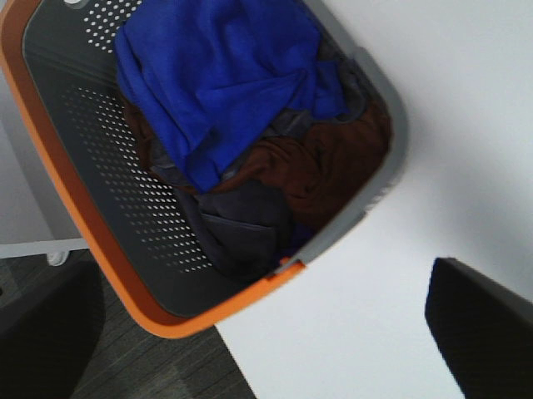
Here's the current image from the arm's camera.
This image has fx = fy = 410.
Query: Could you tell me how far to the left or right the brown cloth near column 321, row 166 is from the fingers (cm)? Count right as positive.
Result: 6.3
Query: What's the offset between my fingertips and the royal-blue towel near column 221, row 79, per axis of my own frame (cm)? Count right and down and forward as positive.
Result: -4.3, -1.6, 36.9
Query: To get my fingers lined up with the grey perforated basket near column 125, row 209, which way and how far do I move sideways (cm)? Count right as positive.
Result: -13.4
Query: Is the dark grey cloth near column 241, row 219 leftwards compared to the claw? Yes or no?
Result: Yes
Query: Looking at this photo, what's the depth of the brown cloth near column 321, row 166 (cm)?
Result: 42.9
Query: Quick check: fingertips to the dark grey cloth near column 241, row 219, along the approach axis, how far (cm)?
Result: 28.4
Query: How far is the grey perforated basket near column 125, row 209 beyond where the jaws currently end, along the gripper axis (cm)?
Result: 27.0
